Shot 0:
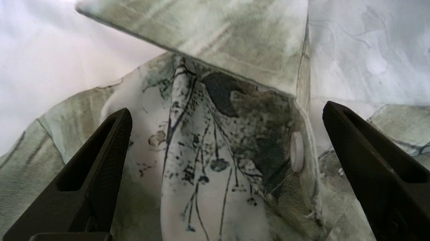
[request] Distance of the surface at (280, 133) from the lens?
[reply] Approx. 0.11 m
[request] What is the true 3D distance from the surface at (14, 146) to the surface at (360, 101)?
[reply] Approx. 0.20 m
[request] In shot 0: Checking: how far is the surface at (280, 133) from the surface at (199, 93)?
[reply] Approx. 0.04 m
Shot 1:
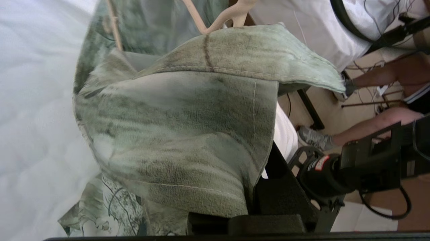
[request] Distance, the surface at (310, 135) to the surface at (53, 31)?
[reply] Approx. 1.39 m
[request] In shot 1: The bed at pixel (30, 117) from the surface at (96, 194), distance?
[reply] Approx. 0.14 m
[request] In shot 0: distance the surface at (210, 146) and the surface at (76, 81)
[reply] Approx. 0.09 m
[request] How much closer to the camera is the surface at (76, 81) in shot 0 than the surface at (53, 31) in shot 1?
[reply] 0.20 m
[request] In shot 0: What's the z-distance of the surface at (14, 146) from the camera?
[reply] Approx. 0.13 m
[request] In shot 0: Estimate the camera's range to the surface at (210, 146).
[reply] Approx. 0.11 m
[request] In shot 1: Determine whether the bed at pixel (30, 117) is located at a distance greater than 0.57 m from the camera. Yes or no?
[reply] No
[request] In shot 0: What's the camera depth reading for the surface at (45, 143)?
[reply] Approx. 0.13 m
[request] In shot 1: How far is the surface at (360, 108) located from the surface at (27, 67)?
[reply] Approx. 2.08 m
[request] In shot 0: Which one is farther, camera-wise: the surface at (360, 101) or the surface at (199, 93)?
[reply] The surface at (360, 101)
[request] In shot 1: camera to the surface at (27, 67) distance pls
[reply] Approx. 0.32 m
